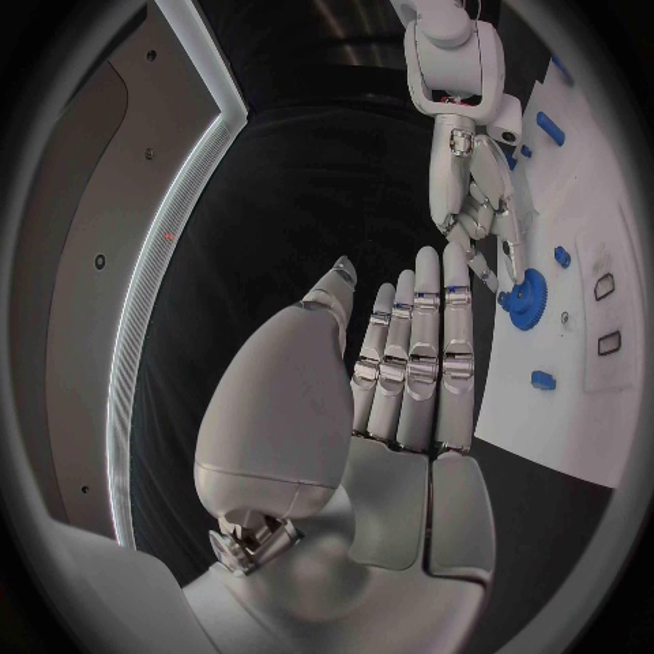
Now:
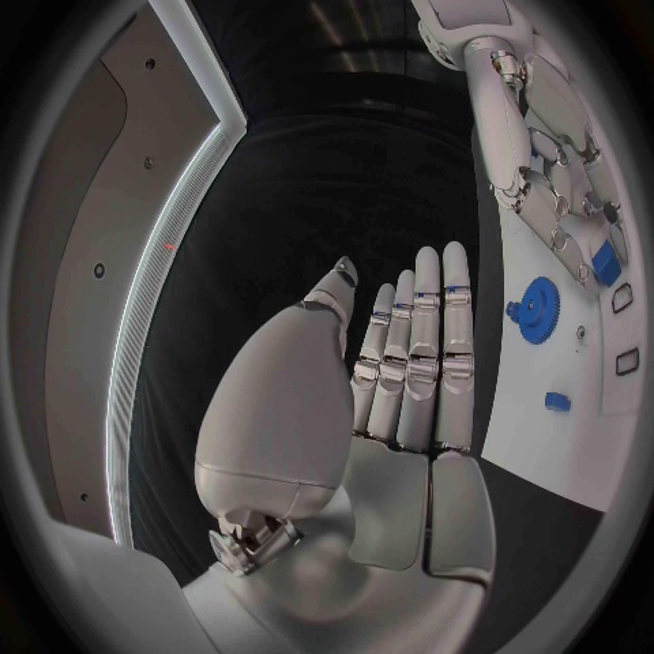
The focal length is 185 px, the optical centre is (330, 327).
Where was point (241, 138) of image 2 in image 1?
[242, 128]
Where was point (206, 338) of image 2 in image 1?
[207, 327]
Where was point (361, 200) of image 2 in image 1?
[361, 192]
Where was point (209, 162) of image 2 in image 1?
[209, 153]
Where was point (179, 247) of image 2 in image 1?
[179, 238]
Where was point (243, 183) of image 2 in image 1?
[243, 173]
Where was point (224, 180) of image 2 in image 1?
[224, 170]
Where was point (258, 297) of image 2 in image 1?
[259, 286]
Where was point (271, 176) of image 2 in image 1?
[272, 166]
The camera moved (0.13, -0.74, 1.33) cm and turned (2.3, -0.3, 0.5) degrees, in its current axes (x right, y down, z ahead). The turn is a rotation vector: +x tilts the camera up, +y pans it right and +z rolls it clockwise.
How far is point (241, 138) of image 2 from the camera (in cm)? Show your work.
Same point in image 1: (242, 128)
Lens distortion: too large to triangulate
Estimated depth ≈ 115.6 cm
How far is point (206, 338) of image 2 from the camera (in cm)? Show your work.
Same point in image 1: (207, 327)
Lens distortion: too large to triangulate
Estimated depth ≈ 69.3 cm
